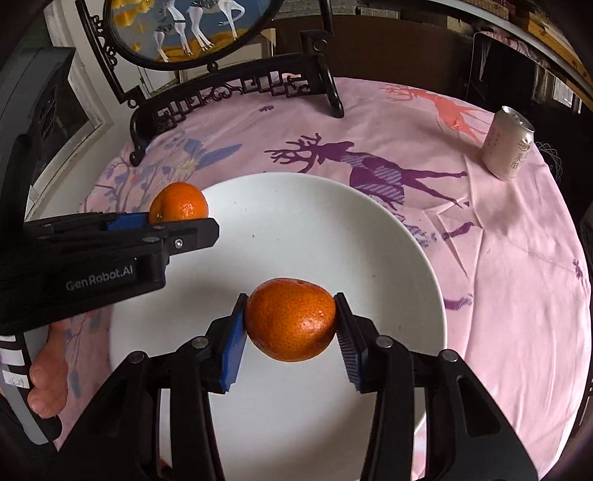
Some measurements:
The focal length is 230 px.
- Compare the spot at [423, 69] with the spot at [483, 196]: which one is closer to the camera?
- Going with the spot at [483, 196].
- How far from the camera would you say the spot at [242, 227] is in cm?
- Around 19.7 centimetres.
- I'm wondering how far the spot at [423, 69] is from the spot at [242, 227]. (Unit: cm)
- My estimate is 95.7 centimetres.
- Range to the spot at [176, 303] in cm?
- Estimated at 17.2 centimetres.
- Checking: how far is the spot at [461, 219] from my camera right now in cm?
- About 17.4 centimetres from the camera.
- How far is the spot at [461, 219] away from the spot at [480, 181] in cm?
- 8.4 centimetres or so.
